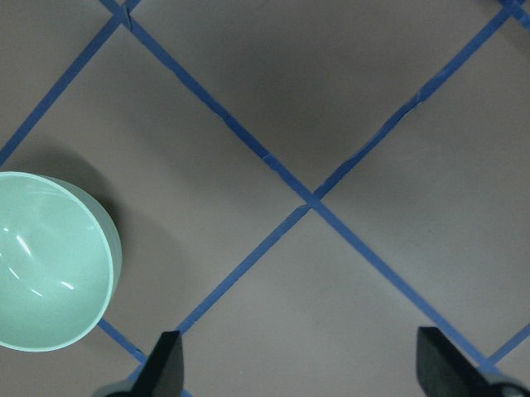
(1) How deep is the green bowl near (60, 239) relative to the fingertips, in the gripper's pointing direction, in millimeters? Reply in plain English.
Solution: 197 mm from the fingertips.
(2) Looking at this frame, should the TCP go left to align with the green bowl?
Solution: Yes
